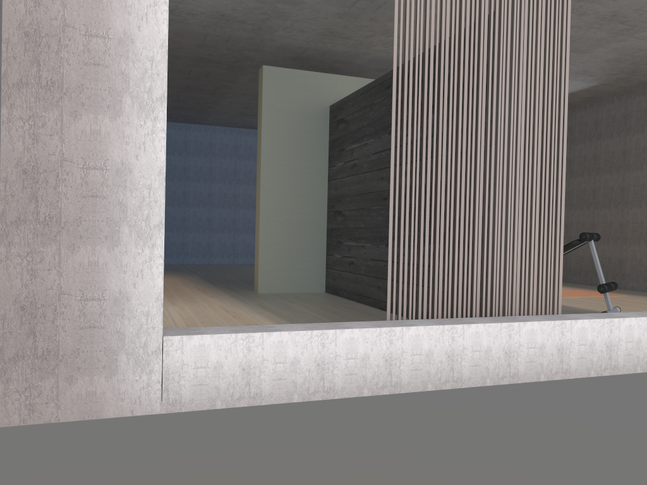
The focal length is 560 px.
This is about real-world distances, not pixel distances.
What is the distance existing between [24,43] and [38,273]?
840 millimetres

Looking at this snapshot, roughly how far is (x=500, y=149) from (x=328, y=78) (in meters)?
3.77

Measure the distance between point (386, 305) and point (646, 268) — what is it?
4.40 meters

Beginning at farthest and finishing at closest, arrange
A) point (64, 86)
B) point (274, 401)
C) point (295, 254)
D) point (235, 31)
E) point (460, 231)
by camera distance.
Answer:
point (295, 254) > point (235, 31) > point (460, 231) > point (274, 401) > point (64, 86)

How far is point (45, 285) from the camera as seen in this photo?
6.83 feet

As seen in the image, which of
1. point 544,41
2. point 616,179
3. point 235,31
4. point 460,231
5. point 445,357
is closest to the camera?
point 445,357

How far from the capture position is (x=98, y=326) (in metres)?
2.15

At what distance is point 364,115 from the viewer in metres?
5.50

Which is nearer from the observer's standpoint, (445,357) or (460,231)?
(445,357)

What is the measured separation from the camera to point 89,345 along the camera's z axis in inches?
84.2

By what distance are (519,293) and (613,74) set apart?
532cm

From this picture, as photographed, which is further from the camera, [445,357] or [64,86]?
[445,357]

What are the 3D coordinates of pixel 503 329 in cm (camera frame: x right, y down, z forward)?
(90, 43, 280)

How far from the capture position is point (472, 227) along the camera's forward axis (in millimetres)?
2968

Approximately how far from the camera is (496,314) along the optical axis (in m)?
3.04

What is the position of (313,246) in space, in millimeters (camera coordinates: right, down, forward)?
(-119, 47, 6409)

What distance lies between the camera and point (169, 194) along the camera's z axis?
10929mm

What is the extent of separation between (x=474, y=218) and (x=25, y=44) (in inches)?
86.7

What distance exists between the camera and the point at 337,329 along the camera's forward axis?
2500 millimetres

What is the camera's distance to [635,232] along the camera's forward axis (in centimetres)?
755

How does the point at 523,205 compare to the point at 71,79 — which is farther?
the point at 523,205

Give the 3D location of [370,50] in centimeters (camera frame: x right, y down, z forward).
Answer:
(53, -218, 634)

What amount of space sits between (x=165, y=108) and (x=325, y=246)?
434 centimetres
